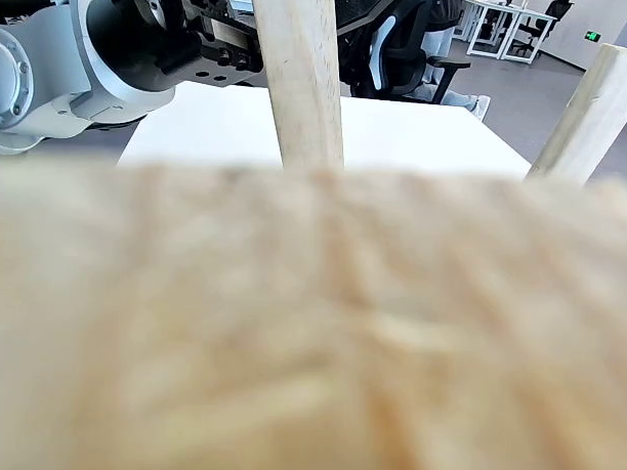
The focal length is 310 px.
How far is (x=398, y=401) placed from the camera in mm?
77

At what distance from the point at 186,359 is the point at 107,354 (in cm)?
2.0

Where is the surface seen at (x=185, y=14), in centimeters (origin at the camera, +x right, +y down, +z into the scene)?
(-4.8, -8.3, 12.3)

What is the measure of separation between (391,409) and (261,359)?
3.5 cm

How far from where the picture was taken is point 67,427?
69 millimetres

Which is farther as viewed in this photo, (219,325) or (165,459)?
(219,325)

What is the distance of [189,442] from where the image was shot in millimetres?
67

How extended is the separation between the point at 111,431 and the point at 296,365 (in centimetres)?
4.3

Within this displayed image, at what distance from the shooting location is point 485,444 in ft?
0.233

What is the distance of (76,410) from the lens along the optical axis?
72 mm

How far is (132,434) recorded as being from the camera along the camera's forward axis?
6.9cm

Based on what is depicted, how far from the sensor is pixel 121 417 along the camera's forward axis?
0.238ft

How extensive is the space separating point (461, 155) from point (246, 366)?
590mm

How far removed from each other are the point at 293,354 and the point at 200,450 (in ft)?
0.094

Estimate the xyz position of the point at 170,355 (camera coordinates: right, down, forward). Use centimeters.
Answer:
(-3.9, 3.3, 8.5)

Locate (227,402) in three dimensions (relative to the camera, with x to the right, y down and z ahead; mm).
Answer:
(-20, 40, 73)

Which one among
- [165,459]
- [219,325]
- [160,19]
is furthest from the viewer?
[160,19]

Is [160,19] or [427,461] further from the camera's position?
[160,19]

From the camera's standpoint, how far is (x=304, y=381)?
0.077m

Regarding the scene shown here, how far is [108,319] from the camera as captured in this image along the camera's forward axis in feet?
0.294

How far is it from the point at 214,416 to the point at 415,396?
1.97 inches

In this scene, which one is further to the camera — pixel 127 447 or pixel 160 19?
pixel 160 19

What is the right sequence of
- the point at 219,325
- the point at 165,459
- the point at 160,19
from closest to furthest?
the point at 165,459
the point at 219,325
the point at 160,19
